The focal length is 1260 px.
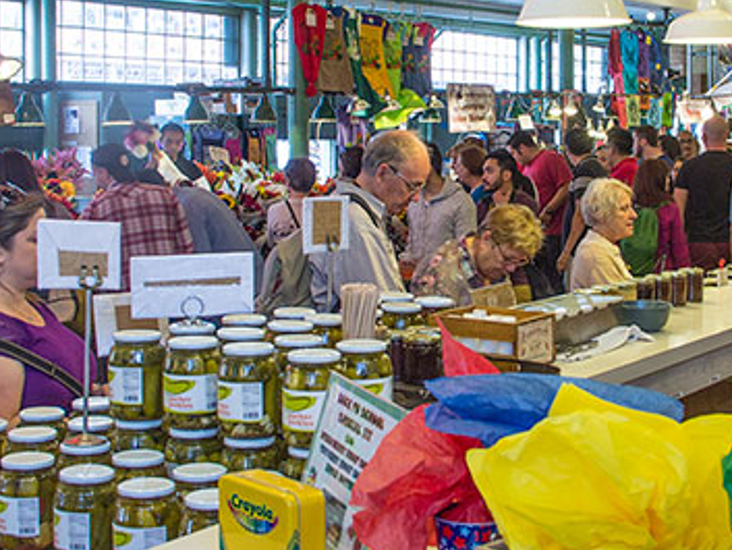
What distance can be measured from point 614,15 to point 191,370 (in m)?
2.60

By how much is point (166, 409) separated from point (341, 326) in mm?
565

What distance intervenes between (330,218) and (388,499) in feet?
6.99

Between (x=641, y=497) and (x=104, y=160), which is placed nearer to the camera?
(x=641, y=497)

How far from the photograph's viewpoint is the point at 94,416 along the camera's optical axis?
8.83 ft

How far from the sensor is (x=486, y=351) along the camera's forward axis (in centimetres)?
301

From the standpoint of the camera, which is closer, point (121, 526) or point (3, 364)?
point (121, 526)

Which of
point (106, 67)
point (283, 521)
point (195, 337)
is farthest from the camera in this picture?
point (106, 67)

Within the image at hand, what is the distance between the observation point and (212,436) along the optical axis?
241 centimetres

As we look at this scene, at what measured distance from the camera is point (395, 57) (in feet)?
34.6

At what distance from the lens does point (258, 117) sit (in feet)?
35.4

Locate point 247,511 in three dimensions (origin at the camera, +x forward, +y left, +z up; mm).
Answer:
(1927, 174, -352)

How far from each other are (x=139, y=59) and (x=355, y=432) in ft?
64.2

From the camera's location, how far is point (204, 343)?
2.36m

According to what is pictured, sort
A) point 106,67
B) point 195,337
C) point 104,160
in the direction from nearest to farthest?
1. point 195,337
2. point 104,160
3. point 106,67

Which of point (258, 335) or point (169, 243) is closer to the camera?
point (258, 335)

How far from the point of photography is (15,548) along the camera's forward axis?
2.29 meters

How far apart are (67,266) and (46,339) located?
60cm

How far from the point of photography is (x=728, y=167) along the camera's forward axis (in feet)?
28.8

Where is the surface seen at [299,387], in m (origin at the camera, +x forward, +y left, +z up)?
(2.27, 0.12, -0.20)

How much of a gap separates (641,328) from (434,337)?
5.44 feet

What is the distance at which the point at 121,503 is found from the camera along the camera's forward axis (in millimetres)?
2173

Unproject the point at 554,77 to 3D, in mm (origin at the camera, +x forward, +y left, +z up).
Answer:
(28056, -4251, 4443)
